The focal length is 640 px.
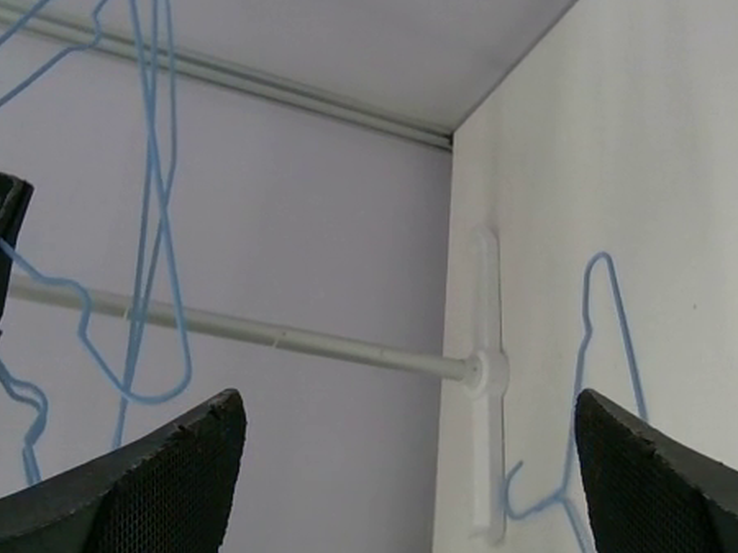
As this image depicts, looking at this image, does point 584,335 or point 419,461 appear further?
point 419,461

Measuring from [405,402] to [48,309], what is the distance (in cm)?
47.0

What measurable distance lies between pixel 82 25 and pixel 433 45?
1.538 feet

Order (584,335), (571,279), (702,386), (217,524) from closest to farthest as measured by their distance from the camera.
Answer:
(217,524)
(702,386)
(584,335)
(571,279)

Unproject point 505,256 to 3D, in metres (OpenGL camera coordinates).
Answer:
(0.163, 0.023, -0.757)

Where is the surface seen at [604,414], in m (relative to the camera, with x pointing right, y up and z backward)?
(0.047, -0.027, -0.123)

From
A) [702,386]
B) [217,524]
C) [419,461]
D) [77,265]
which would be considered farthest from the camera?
[419,461]

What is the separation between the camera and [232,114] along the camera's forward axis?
3.111ft

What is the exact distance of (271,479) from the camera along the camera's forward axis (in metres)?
0.819

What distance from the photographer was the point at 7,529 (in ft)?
0.240

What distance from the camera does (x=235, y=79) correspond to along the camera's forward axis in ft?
3.111

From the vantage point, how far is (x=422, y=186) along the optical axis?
1010mm

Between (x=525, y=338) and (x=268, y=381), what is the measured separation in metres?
0.356

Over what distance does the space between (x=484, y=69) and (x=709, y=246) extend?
0.512 metres

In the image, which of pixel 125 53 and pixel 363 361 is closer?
pixel 363 361

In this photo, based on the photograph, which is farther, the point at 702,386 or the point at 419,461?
the point at 419,461

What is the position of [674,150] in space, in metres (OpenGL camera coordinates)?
(0.253, 0.105, -0.516)

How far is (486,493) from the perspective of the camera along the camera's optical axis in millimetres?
653

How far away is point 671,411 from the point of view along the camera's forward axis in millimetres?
459

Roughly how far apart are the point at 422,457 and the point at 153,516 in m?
0.824

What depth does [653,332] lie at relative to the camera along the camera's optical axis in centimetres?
49.6

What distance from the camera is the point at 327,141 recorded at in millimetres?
982

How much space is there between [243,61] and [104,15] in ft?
0.596
